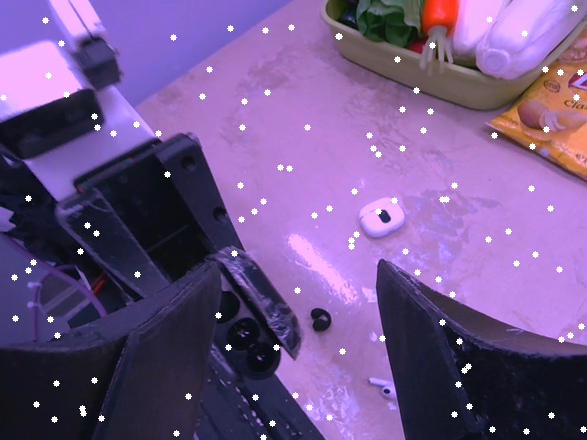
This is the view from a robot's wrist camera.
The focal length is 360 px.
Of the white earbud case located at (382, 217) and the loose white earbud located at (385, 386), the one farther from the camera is the white earbud case.
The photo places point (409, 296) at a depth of 0.10 meters.
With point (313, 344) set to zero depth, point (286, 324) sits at -0.23 meters.
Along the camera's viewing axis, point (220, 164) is 0.56 meters out.
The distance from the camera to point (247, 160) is 0.55 meters.
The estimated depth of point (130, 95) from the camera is 0.67 meters.
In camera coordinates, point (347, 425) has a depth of 0.36 meters.
